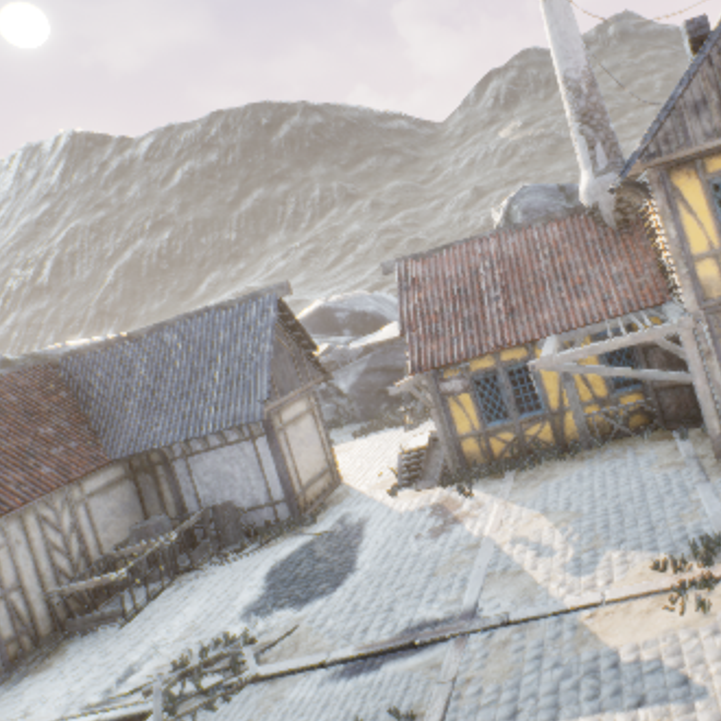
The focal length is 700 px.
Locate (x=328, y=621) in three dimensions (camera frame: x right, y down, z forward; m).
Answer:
(-0.40, 4.34, 12.83)

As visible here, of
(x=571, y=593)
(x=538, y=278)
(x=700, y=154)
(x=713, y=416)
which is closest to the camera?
(x=571, y=593)

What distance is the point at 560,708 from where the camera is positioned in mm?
8202

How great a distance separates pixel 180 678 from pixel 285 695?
2.40 m

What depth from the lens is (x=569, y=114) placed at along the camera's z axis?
56.9 feet

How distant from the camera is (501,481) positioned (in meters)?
16.7

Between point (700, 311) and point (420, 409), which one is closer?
point (700, 311)

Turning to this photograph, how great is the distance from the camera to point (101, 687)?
13.8 meters

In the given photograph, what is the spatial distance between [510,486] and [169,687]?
7624mm

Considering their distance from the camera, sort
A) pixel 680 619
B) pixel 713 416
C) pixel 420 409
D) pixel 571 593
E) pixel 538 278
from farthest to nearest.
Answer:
pixel 420 409, pixel 538 278, pixel 713 416, pixel 571 593, pixel 680 619

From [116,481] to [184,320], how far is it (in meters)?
4.53

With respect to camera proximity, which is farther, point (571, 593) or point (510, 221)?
point (510, 221)

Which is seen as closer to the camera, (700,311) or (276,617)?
(700,311)

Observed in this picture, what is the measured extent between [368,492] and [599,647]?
36.7 ft

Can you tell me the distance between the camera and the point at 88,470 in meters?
18.9

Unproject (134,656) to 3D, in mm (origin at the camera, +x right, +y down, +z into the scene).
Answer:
(-3932, 5282, 14601)

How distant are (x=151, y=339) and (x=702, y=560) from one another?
16.1 metres

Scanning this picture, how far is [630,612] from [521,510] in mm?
5075

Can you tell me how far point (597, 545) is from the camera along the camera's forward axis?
11676mm

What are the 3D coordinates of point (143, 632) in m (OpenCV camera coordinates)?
(-4.08, 5.23, 15.67)

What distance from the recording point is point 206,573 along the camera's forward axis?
699 inches

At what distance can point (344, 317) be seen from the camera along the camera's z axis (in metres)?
42.4

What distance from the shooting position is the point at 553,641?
953 centimetres
